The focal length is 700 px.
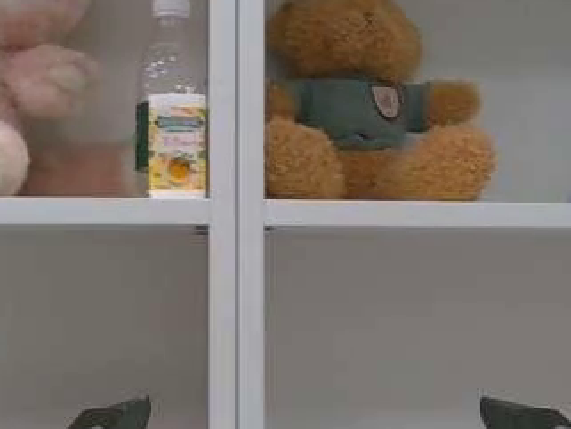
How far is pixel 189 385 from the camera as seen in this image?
706mm

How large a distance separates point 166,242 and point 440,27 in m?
0.371

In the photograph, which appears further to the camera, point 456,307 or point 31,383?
point 456,307

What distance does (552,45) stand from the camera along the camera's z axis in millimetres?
773

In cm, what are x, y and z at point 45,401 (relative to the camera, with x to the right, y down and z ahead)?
(-24.1, 18.8, 68.7)

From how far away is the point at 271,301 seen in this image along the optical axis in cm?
72.2

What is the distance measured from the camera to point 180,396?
704mm

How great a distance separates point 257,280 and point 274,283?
0.789 ft

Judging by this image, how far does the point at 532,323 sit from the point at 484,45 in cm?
30.6

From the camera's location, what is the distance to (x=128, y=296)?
0.703m

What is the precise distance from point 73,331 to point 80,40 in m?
0.294

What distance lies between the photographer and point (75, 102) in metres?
0.593

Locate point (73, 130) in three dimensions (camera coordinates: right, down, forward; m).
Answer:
(-0.211, -0.083, 0.698)

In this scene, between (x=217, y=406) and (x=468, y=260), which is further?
(x=468, y=260)

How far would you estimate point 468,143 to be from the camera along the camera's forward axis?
54.4 cm

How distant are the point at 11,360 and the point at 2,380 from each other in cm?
2.1

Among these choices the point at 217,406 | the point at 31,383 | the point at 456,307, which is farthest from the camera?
the point at 456,307

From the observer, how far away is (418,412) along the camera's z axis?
28.96 inches

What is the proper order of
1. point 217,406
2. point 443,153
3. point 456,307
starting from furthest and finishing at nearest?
1. point 456,307
2. point 443,153
3. point 217,406

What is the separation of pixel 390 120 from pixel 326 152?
14.3cm

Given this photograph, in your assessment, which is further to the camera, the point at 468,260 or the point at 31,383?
the point at 468,260

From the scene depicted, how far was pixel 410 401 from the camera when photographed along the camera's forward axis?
0.735 metres

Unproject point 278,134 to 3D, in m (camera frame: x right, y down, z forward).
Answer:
(-0.005, -0.059, 0.526)
